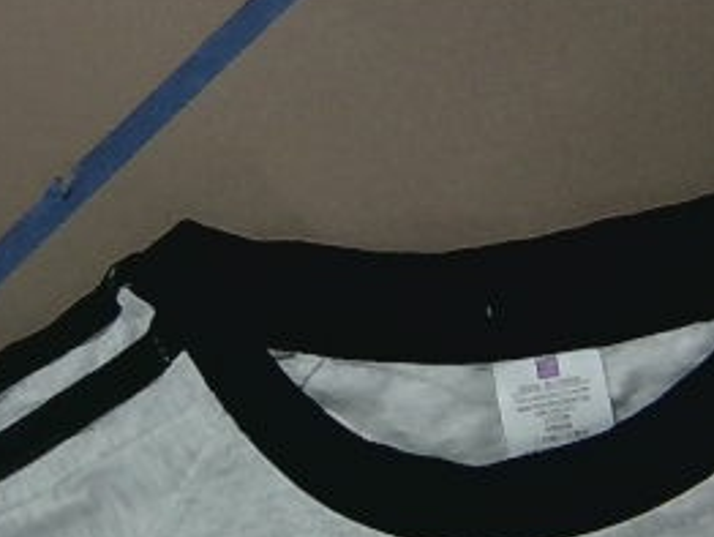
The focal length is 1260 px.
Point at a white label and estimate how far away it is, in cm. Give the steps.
Location: (557, 404)
Endpoints: (499, 410), (606, 389)
Span in pixels = √((606 − 499)² + (410 − 389)²) = 109 px
Real span ≈ 2.6 cm
Depth = focal length × real span / span in pixels = 1260 × 2.6 / 109 = 30.1 cm
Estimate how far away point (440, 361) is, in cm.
31.1
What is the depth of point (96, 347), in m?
0.333
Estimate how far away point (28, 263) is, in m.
0.345
